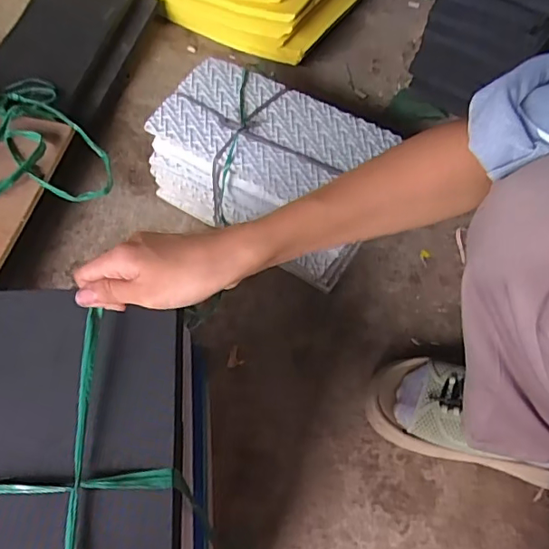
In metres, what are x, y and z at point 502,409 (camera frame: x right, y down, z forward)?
(0.183, 0.109, 0.425)

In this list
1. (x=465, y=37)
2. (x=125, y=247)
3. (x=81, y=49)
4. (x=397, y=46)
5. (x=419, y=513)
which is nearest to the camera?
(x=125, y=247)

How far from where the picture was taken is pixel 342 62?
88.6cm

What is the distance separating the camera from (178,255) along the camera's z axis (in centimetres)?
34.2

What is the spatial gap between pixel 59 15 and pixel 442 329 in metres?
0.748

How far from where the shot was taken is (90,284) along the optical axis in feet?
1.181

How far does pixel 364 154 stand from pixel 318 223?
32.0 cm

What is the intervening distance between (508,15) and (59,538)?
2.421ft

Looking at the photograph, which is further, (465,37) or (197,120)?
(465,37)

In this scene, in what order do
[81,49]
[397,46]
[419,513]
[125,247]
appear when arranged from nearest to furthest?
[125,247]
[419,513]
[81,49]
[397,46]

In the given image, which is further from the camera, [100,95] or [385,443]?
[100,95]

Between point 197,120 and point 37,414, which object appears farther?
point 197,120

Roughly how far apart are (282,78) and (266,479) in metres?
0.652

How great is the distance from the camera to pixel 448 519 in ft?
1.815

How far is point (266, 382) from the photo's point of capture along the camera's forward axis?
2.027 ft

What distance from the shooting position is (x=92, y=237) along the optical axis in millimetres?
719

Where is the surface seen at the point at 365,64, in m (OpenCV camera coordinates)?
(0.154, -0.356, 0.896)

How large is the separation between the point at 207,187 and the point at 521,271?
0.465 meters

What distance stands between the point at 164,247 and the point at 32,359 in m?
0.119

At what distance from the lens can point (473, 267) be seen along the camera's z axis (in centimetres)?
31.8

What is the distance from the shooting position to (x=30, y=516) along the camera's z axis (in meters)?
0.318

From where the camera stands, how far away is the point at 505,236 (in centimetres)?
28.9

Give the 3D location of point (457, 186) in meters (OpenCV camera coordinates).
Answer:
(0.127, -0.061, 0.368)
